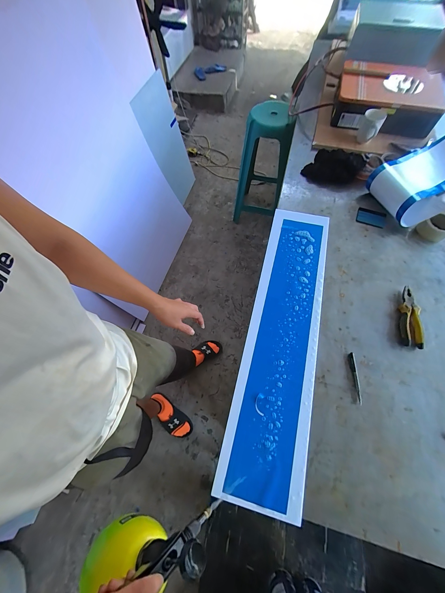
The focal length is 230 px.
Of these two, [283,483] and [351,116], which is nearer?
[283,483]

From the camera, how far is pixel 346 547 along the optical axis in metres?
0.588

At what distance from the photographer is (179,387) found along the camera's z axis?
1.300m

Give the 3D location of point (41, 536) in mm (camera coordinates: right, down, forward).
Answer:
(-840, 1112, 1055)

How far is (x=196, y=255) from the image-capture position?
167.8cm

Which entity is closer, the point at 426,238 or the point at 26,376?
the point at 26,376

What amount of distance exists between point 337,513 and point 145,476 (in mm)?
1000

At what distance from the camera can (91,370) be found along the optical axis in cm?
36.0

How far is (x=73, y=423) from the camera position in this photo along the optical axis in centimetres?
32.6

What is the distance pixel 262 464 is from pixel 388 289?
632mm

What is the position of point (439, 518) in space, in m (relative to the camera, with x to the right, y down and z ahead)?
(0.462, 0.473, 0.485)

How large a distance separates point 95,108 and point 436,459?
203.0 centimetres

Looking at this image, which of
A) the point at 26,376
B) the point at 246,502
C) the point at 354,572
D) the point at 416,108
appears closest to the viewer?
the point at 26,376

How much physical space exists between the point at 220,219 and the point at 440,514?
1.788 metres

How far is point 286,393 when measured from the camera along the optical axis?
59.6cm

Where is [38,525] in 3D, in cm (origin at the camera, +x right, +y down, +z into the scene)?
(-86.0, 107.0, 106.4)

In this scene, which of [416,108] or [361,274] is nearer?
[361,274]

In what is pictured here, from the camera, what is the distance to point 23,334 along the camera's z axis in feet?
0.780

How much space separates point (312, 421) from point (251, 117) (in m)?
1.450

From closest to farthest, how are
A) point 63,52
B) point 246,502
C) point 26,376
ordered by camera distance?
point 26,376 < point 246,502 < point 63,52

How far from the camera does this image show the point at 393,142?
0.976 meters

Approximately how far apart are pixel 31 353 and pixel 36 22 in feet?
5.465

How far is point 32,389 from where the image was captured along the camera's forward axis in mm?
268
